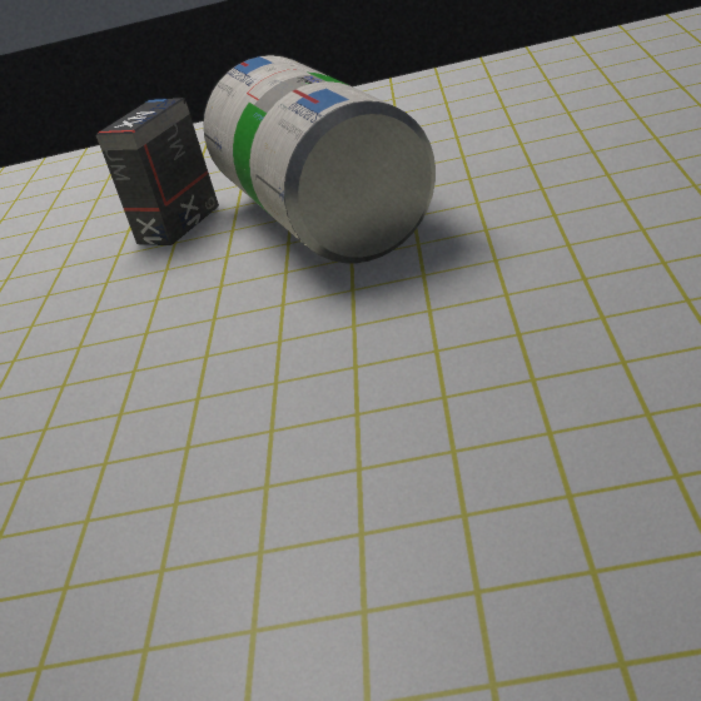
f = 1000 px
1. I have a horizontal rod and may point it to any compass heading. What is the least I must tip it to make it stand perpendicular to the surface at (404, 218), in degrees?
0
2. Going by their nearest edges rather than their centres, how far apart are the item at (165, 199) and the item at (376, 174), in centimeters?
0.5
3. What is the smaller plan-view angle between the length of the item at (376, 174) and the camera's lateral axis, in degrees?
66
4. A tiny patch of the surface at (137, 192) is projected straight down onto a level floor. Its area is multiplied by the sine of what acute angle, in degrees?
0
